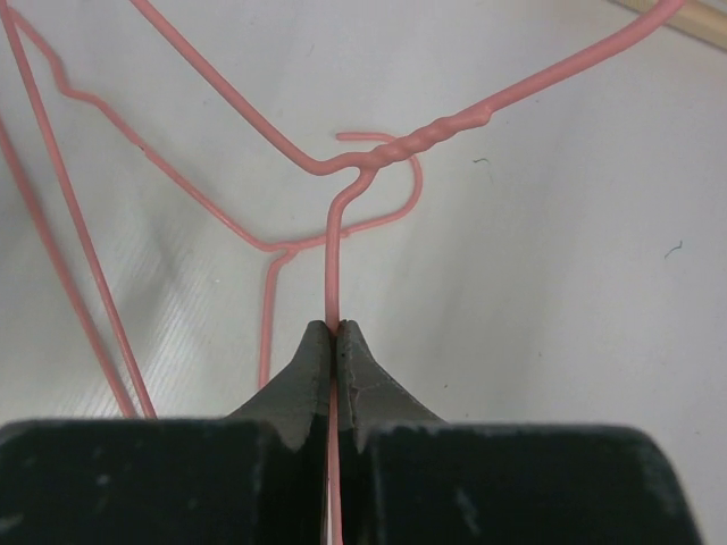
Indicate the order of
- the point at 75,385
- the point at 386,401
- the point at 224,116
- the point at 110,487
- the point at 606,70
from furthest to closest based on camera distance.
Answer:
the point at 606,70
the point at 224,116
the point at 75,385
the point at 386,401
the point at 110,487

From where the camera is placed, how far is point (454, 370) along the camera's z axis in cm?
28.5

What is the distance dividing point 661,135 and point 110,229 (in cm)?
34.3

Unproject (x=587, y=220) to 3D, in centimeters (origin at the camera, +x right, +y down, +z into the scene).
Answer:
(13.8, -3.2, 30.9)

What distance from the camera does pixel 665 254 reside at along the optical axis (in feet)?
1.033

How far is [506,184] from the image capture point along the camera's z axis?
30.3cm

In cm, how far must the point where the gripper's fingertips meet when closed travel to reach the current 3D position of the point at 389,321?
13.5

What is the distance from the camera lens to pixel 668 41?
334mm

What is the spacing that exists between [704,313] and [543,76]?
0.588 feet

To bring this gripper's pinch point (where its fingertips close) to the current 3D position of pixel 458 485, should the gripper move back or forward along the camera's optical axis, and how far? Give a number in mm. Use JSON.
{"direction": "back", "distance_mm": 117}

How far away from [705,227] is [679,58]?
11.4 cm

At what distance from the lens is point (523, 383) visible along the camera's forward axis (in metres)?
0.291

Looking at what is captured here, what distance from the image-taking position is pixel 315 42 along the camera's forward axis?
29.4cm

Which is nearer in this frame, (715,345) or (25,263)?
(25,263)

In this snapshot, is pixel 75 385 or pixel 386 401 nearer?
pixel 386 401

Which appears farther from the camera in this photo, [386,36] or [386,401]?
[386,36]

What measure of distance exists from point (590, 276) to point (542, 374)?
67 millimetres

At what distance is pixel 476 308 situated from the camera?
0.955 ft

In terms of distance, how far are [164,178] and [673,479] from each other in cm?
28.0

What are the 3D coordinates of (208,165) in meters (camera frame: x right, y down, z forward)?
(-0.089, -0.061, 0.275)

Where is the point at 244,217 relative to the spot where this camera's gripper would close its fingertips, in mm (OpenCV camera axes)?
(-58, -48, 126)

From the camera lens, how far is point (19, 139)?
26.1cm

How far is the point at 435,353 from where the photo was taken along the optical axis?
28.4cm

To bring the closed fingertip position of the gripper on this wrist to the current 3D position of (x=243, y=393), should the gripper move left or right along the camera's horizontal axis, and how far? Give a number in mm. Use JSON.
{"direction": "left", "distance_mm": 57}

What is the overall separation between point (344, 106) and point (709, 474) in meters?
0.312

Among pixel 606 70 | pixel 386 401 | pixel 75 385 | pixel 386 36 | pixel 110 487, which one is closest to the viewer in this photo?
pixel 110 487

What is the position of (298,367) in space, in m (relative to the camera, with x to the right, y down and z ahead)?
(-0.014, 0.020, 0.104)
